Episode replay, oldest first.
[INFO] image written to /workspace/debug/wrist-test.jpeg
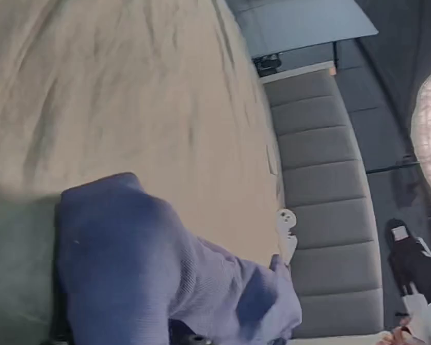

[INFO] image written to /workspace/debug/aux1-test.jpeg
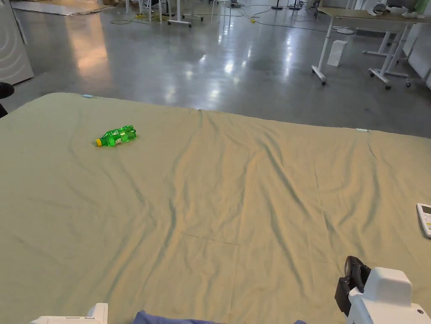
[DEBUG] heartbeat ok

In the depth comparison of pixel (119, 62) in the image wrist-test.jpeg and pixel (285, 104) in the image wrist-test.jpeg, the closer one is pixel (119, 62) in the image wrist-test.jpeg.
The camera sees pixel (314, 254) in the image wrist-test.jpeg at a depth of 957 mm.
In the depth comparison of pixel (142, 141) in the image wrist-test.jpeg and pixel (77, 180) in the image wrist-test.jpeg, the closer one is pixel (77, 180) in the image wrist-test.jpeg.
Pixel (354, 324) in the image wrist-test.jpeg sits 825 mm from the camera.
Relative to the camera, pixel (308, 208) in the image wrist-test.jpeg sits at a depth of 1031 mm.
